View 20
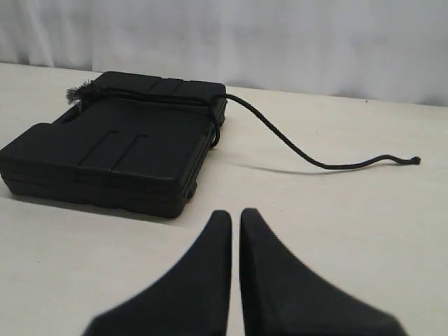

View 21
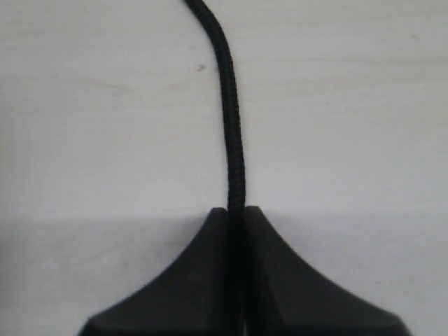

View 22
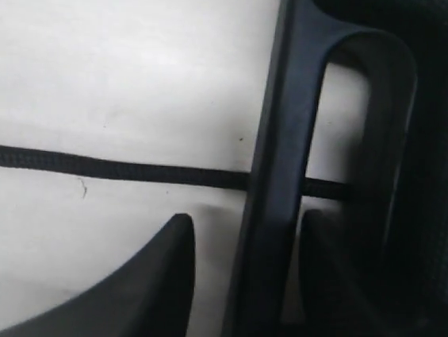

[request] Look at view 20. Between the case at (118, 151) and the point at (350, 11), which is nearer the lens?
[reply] The case at (118, 151)
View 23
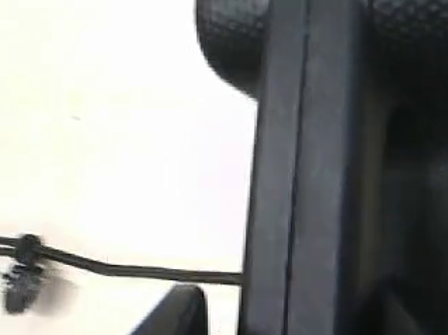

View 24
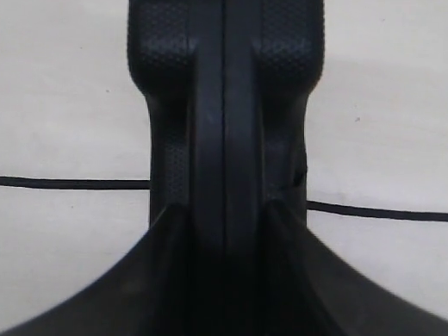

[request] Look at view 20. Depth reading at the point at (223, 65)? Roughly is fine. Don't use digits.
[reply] Seventy-one centimetres
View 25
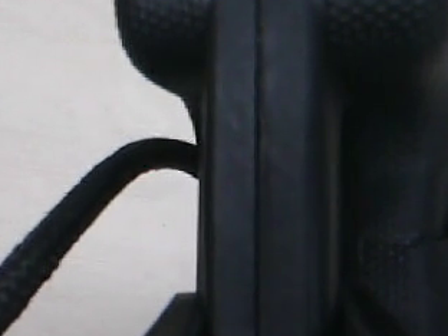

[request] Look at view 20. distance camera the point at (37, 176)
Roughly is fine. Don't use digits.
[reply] Thirty-seven centimetres
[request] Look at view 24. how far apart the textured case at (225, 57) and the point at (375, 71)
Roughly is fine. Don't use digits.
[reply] Twenty-seven centimetres
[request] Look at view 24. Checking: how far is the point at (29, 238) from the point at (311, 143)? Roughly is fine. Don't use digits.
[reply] Twenty-three centimetres
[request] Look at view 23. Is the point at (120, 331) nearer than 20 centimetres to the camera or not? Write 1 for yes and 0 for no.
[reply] 0
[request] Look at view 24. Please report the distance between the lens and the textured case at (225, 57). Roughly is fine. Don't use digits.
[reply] Ten centimetres
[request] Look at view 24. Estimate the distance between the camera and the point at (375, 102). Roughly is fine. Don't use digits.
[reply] Thirty-four centimetres
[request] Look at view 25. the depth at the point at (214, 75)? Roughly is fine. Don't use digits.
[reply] Eleven centimetres
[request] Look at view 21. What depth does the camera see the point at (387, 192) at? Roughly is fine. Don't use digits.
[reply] Thirteen centimetres
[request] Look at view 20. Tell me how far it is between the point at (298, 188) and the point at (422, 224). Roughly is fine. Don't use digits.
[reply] Fourteen centimetres
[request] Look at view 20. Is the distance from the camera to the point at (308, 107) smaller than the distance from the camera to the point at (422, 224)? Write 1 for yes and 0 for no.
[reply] 0
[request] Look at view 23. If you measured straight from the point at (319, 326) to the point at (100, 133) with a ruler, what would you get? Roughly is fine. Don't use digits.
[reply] Forty-one centimetres
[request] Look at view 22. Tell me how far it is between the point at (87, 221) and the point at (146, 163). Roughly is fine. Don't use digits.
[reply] Three centimetres
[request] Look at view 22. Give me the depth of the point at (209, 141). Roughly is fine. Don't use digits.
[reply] Fifteen centimetres
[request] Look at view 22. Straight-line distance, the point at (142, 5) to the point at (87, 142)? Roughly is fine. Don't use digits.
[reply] Five centimetres
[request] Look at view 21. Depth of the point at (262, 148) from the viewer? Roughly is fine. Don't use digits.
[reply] Thirteen centimetres
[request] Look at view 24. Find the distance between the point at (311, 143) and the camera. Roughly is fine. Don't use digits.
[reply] Thirty-three centimetres
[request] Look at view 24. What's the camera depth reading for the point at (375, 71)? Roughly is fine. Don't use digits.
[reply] Thirty-four centimetres
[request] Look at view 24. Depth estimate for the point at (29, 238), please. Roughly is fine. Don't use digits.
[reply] Thirty-three centimetres
